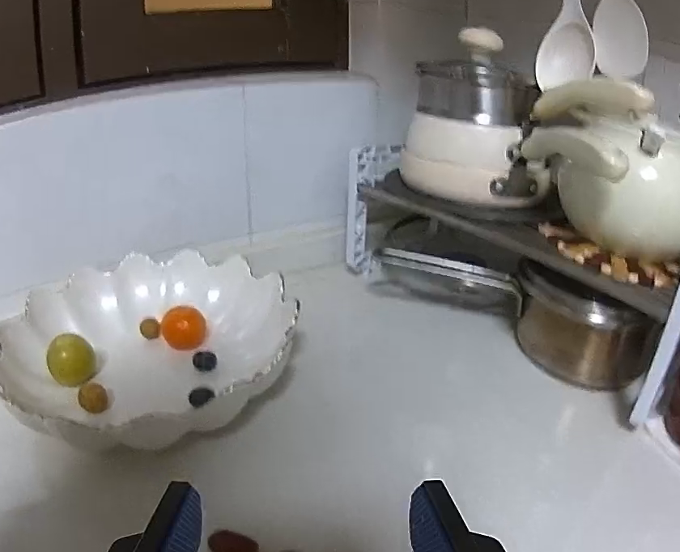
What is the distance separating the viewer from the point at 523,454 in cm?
36.3

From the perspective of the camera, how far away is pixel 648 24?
0.43m

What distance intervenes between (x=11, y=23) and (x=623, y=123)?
23.91 inches

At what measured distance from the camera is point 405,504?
0.32 m

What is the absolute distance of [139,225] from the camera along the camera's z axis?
1.723 ft

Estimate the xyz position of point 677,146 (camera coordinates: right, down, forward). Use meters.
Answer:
(0.289, -0.123, 0.351)

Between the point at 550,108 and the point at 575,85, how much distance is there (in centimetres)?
4.1

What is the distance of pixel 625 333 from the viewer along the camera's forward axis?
0.40 m

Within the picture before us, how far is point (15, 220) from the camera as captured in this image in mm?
440

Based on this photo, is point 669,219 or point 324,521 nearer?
point 324,521

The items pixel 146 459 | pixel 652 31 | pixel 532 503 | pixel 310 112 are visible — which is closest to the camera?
pixel 532 503

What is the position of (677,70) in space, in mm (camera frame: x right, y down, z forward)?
(363, -238, 417)

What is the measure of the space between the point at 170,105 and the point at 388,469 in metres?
0.42

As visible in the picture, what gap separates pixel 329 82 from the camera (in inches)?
23.09

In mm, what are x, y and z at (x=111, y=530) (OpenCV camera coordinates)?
(-154, 167, 279)

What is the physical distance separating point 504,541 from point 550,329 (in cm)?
22.1

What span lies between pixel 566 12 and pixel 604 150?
20.6 cm

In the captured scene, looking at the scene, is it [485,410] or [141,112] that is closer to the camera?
[485,410]

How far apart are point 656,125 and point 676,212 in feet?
0.25

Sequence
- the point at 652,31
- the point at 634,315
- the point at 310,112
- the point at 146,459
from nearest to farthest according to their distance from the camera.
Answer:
1. the point at 146,459
2. the point at 634,315
3. the point at 652,31
4. the point at 310,112

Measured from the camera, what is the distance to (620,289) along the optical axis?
364mm

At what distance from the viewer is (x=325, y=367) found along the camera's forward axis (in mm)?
460
